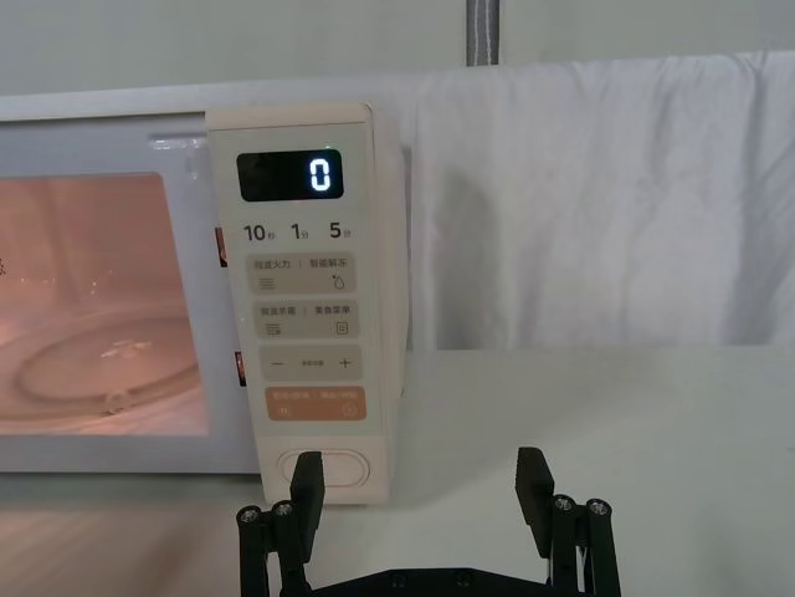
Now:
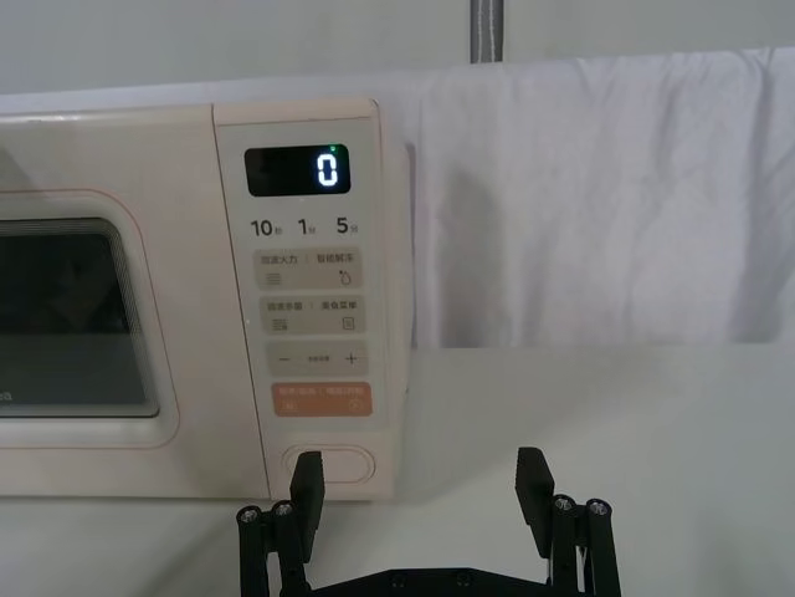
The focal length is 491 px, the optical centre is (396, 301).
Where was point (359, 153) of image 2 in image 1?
[352, 158]
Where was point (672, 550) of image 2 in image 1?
[665, 553]
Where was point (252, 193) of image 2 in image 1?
[245, 198]
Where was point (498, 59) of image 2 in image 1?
[494, 61]
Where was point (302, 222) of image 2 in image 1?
[295, 226]
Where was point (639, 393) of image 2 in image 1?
[634, 396]
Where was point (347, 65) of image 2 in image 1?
[343, 67]
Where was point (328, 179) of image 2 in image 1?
[321, 184]
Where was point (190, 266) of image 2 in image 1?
[183, 271]
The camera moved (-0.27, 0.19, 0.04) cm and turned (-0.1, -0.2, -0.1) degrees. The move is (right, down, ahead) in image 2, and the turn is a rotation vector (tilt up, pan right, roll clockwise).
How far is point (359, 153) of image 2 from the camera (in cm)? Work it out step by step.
Match in image 1: (352, 158)
Lens distortion: small
With the camera's turn undone = (352, 158) rotated by (0.1, 0.2, 0.1) degrees = (354, 157)
Disparity in x = 354 - 359 = -5 px, too small to triangulate
Depth: about 24.1 cm
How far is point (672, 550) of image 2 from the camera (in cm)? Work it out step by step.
Match in image 1: (665, 553)
Lens distortion: small
With the camera's turn undone = (665, 553) rotated by (0.1, 0.2, 0.1) degrees = (667, 553)
Disparity in x = 667 - 672 = -5 px, too small to triangulate
Depth: about 28.7 cm
